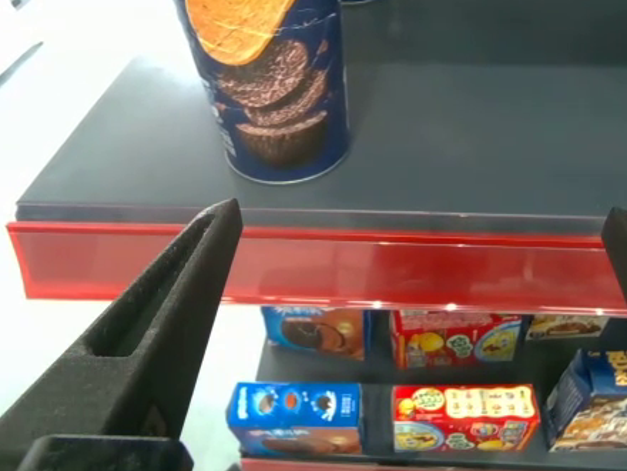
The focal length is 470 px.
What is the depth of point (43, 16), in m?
2.451
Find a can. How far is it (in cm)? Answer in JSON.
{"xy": [262, 29], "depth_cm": 17.7}
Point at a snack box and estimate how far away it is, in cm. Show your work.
Position in the image: (459, 418)
Edges: (395, 418), (539, 417)
Size in the image = sqrt((539 - 395)**2 + (418 - 417)**2) = 144 px
Physical size ~ 14.4 cm
Distance = focal length * physical size / size in the image = 470 * 14.4 / 144 = 47.0 cm
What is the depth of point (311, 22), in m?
0.181
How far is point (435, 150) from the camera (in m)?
0.244
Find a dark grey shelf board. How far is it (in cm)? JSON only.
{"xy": [557, 100], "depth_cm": 27.2}
